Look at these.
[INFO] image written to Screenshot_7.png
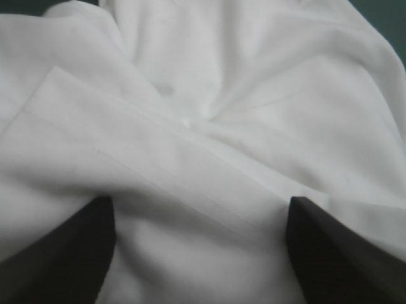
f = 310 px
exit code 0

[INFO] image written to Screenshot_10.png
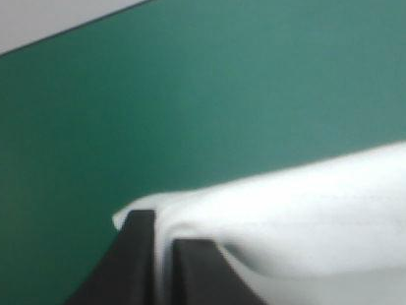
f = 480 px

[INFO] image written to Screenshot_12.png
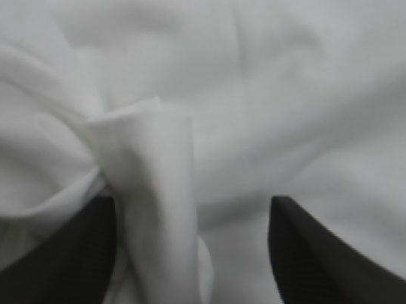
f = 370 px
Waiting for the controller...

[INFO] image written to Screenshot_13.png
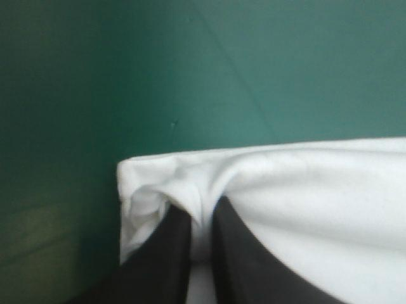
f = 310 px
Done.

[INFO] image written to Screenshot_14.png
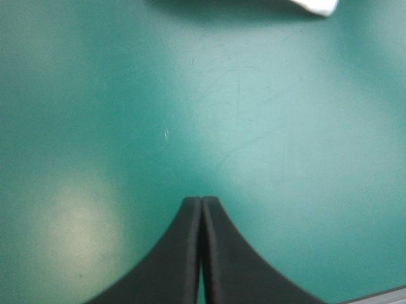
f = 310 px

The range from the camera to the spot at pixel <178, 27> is 281 millimeters.
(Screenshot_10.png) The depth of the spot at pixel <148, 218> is 109 millimeters.
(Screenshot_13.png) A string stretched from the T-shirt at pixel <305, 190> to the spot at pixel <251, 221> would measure 24 millimeters.
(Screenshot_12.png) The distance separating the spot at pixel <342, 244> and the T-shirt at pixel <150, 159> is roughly 63 millimeters.
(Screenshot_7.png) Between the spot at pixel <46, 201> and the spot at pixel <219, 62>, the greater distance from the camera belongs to the spot at pixel <219, 62>.
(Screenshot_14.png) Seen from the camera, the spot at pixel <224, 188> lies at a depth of 262 millimeters.
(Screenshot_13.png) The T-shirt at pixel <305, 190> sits 120 millimeters from the camera.
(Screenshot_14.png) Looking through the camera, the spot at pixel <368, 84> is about 267 millimeters away.
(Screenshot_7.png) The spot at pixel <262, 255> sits 122 millimeters from the camera.
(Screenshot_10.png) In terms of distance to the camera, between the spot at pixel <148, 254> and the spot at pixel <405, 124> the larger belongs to the spot at pixel <405, 124>.
